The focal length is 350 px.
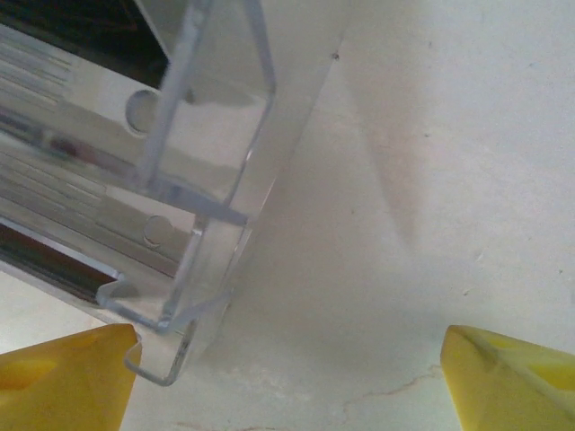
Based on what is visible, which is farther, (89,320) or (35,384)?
(89,320)

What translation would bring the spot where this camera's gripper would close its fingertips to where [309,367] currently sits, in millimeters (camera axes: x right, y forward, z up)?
(6, 11, -12)

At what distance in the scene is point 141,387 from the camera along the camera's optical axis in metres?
0.113

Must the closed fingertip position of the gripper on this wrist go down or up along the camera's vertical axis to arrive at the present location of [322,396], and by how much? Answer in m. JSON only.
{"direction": "down", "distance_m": 0.021}

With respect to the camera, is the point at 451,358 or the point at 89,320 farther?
the point at 89,320

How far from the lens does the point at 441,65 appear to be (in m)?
0.094

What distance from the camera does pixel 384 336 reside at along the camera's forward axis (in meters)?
0.101

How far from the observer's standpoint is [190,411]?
0.365 ft

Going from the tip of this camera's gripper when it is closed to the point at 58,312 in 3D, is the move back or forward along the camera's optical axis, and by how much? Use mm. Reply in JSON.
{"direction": "forward", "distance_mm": 20}

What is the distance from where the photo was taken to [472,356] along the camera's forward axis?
8.1 cm

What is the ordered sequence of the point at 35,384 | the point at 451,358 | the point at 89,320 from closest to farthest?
the point at 35,384 → the point at 451,358 → the point at 89,320

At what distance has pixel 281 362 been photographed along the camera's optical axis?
10.6 centimetres

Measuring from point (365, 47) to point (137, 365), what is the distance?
107 mm

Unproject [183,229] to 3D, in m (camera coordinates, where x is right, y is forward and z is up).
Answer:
(-0.031, 0.106, -0.004)

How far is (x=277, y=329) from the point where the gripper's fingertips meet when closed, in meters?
0.012

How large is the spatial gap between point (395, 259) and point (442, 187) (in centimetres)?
2.3

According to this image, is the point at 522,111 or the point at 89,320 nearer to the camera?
the point at 522,111

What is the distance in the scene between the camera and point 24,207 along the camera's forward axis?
11.2 cm

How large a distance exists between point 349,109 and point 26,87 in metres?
0.099

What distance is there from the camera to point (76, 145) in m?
0.108

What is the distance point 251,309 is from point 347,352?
0.031 meters

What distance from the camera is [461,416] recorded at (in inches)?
3.40

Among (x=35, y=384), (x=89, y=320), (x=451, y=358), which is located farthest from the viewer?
(x=89, y=320)

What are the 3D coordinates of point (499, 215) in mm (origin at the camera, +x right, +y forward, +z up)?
(58, 95, 0)

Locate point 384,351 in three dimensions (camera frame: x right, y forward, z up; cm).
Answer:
(2.8, 10.2, -3.9)

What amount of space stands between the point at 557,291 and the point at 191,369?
0.108 meters
